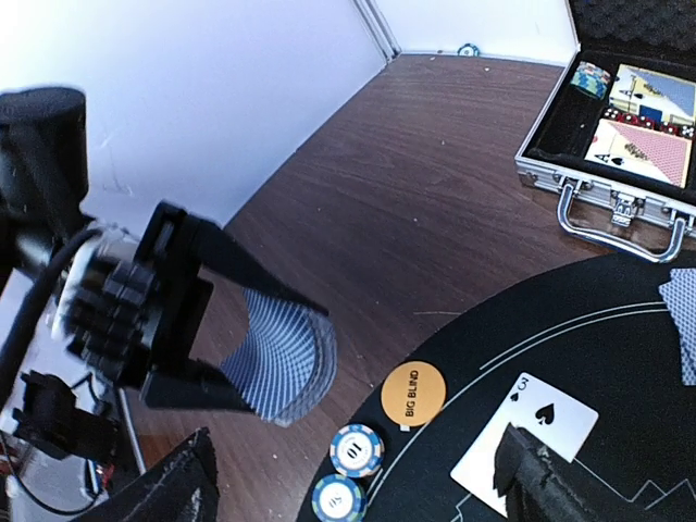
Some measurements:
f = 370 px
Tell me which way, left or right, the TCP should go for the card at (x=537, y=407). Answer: right
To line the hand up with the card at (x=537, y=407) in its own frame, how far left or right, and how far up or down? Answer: Move the gripper 12cm to the right and 8cm down.
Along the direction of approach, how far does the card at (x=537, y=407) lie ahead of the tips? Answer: 9cm ahead.
